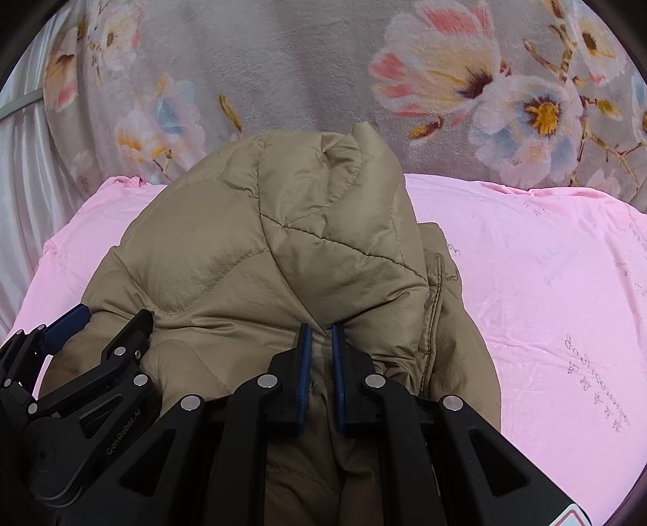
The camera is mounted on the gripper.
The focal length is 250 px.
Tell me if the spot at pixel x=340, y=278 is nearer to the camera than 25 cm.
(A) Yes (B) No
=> A
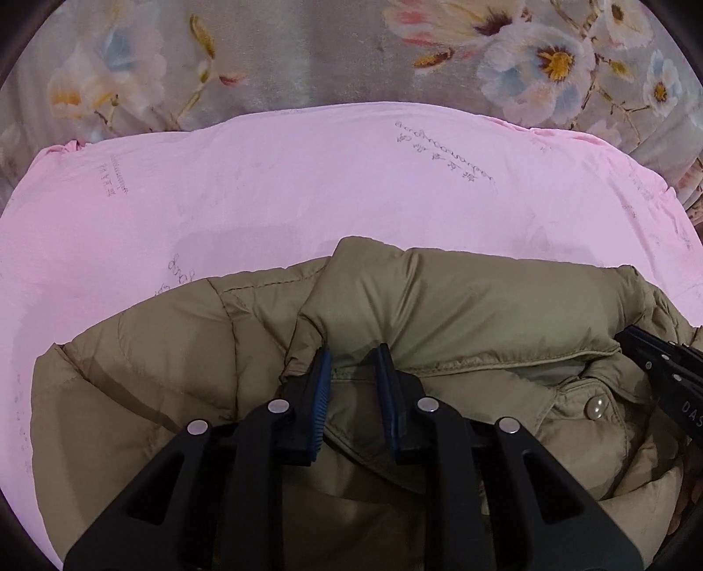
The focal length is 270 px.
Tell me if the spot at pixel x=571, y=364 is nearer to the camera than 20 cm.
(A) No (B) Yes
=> B
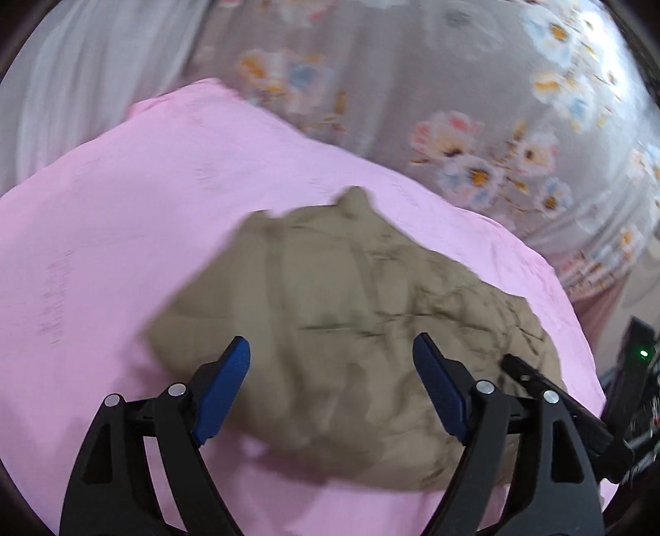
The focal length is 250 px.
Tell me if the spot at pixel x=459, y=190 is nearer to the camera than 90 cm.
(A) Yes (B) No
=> A
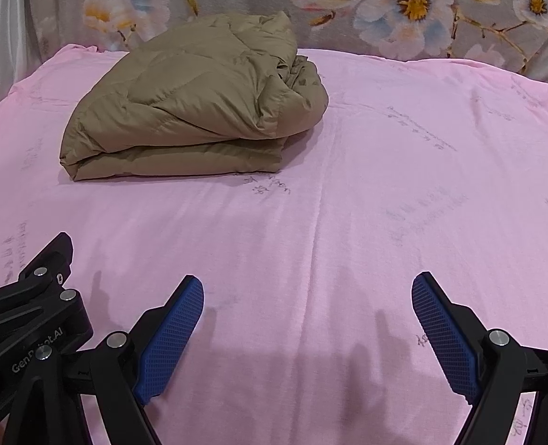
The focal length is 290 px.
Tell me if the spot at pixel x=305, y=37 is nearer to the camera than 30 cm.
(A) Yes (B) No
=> B
